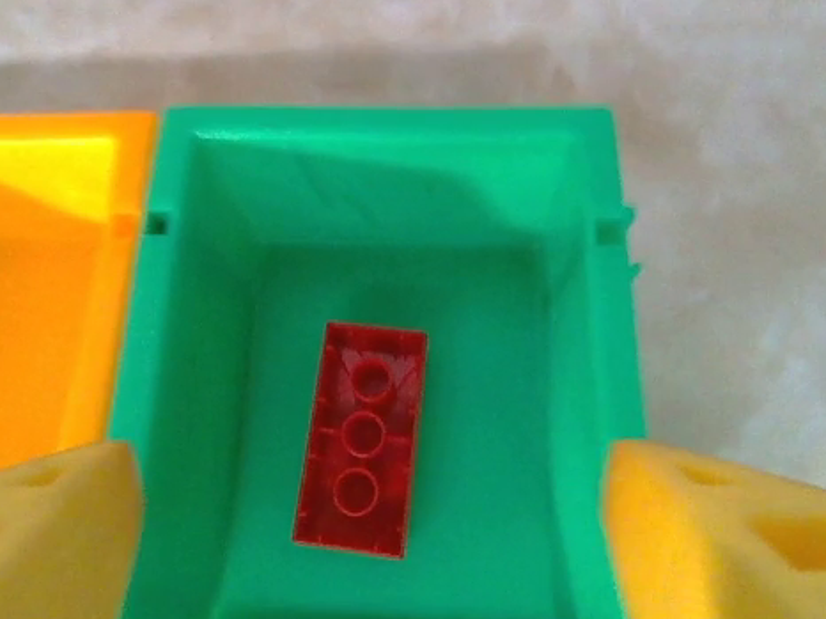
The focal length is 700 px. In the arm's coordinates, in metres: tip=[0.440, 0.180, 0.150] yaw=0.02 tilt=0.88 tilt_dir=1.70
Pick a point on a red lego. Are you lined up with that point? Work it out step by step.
Red lego: pixel (355, 499)
Spot straight below the gripper: (427, 506)
Offset right in the picture ≈ -0.019 m
Offset up in the picture ≈ 0.001 m
Picture right, in the arm's axes = (cos(yaw), sin(yaw)) = (cos(0.02), sin(0.02)) = (1.000, 0.020)
Picture up, in the arm's axes = (-sin(yaw), cos(yaw)) = (-0.020, 1.000)
Move = offset right · picture right + offset up · picture up = -0.019 · (1.000, 0.020) + 0.001 · (-0.020, 1.000) = (-0.019, 0.001) m
New position = tip + move = (0.440, 0.180) + (-0.019, 0.001) = (0.421, 0.181) m
Length of the move = √((-0.019)² + 0.001²) = 0.019 m
Lined up (within 0.02 m)? 0.019 < 0.02, so yes
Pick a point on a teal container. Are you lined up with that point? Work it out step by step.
Teal container: pixel (468, 227)
Spot straight below the gripper: (427, 506)
Offset right in the picture ≈ 0.018 m
Offset up in the picture ≈ 0.084 m
Picture right, in the arm's axes = (cos(yaw), sin(yaw)) = (cos(0.02), sin(0.02)) = (1.000, 0.020)
Picture up, in the arm's axes = (-sin(yaw), cos(yaw)) = (-0.020, 1.000)
Move = offset right · picture right + offset up · picture up = 0.018 · (1.000, 0.020) + 0.084 · (-0.020, 1.000) = (0.016, 0.084) m
New position = tip + move = (0.440, 0.180) + (0.016, 0.084) = (0.456, 0.264) m
Length of the move = √(0.016² + 0.084²) = 0.086 m
Lined up (within 0.02 m)? 0.086 ≥ 0.02, so no
